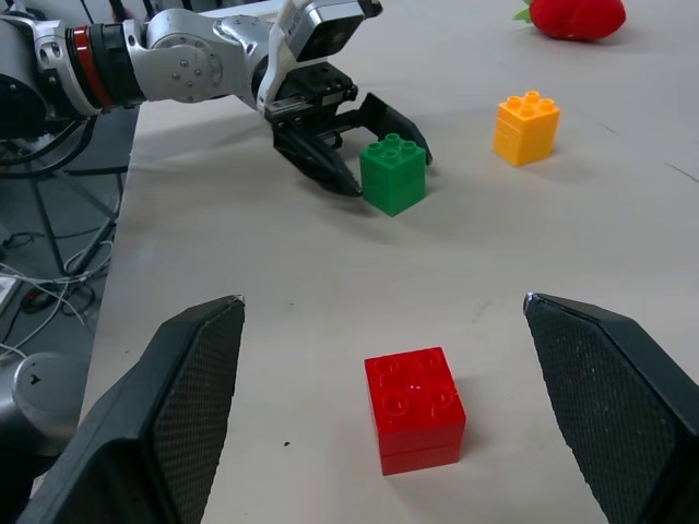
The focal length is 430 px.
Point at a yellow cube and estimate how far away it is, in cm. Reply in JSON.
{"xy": [528, 119], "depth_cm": 28.6}
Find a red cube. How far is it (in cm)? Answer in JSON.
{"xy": [418, 412], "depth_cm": 14.6}
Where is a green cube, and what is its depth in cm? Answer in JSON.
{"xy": [394, 185], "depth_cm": 26.7}
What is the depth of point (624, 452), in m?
0.068
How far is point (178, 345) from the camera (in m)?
0.071
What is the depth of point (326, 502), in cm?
16.0
